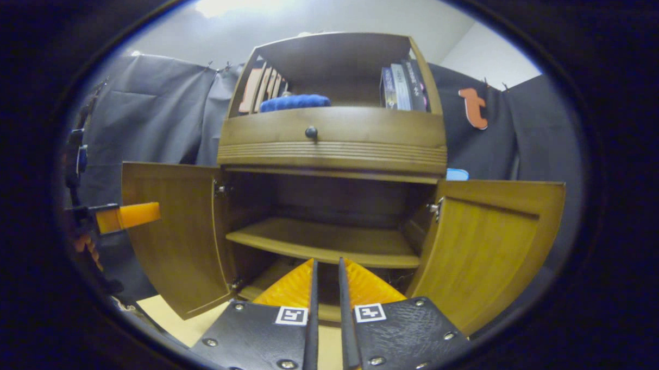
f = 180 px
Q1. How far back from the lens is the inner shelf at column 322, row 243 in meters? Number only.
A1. 0.407

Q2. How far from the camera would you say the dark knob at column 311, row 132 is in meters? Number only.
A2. 0.303

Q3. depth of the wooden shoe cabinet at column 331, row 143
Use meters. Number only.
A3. 0.309

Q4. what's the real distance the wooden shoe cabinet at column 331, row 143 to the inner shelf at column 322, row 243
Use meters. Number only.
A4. 0.269

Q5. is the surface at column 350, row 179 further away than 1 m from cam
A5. nope

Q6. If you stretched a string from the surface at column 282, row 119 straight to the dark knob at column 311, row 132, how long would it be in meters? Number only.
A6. 0.086

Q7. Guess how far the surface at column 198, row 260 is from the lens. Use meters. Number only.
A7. 0.286

